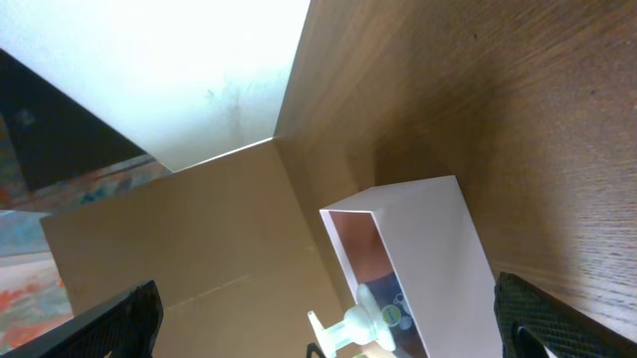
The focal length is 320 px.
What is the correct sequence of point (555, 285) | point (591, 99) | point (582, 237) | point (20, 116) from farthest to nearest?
point (20, 116) → point (555, 285) → point (582, 237) → point (591, 99)

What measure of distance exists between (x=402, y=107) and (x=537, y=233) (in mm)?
174

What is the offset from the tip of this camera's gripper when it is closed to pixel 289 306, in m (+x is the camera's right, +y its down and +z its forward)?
(-0.081, 0.362, 0.898)

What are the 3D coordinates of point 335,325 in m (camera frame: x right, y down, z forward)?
(0.023, 0.170, 0.370)

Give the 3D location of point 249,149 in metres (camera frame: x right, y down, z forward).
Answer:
(-0.219, -0.094, 1.072)

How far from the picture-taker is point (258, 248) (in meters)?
1.009

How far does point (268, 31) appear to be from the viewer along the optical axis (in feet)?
1.677

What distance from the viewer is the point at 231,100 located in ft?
2.316

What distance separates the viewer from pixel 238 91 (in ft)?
2.221

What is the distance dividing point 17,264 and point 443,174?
2.035 metres

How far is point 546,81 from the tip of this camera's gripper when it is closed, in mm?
196

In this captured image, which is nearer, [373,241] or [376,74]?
[376,74]

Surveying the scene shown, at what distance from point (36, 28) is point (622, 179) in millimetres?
517

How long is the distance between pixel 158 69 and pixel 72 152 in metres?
0.712

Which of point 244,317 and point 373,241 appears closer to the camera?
point 373,241

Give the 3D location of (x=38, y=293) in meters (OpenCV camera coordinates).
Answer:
(-1.339, 0.560, 1.545)

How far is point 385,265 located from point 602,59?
35.5 centimetres

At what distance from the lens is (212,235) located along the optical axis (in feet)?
3.252

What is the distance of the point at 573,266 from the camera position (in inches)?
8.78

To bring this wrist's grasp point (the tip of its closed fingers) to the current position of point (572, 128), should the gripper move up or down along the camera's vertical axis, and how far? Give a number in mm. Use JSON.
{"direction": "up", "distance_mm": 64}

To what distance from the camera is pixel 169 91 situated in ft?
1.869

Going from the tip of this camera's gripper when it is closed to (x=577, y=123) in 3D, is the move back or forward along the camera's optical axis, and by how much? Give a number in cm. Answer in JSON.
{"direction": "forward", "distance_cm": 9.2}

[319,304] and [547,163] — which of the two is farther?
[319,304]

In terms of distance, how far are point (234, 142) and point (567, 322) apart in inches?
38.54

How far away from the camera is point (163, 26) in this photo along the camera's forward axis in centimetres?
40.8

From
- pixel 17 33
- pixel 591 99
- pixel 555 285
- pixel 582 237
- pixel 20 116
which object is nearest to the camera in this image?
pixel 591 99

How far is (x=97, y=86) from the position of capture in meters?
0.471
